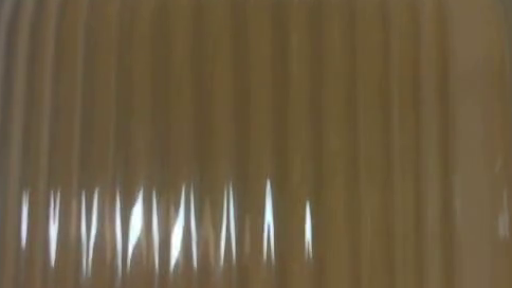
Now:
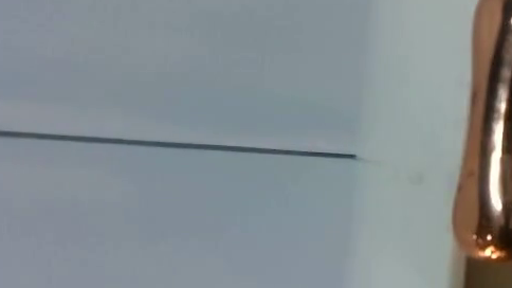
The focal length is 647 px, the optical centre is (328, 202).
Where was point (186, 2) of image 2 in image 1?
out of view
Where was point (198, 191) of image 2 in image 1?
out of view
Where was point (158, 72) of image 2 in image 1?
out of view
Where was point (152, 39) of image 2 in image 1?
out of view
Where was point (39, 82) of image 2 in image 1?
out of view
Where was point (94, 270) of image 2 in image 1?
out of view
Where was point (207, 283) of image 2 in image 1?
out of view
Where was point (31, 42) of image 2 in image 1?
out of view
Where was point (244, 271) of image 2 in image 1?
out of view
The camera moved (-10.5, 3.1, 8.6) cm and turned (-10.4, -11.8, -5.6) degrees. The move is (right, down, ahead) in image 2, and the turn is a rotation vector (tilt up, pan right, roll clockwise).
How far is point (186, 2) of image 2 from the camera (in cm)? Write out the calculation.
Match in image 1: out of view, so can't triangulate
Estimated depth ≈ 36.9 cm
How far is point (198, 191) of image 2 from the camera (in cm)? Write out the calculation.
Match in image 1: out of view, so can't triangulate
Estimated depth ≈ 40.0 cm
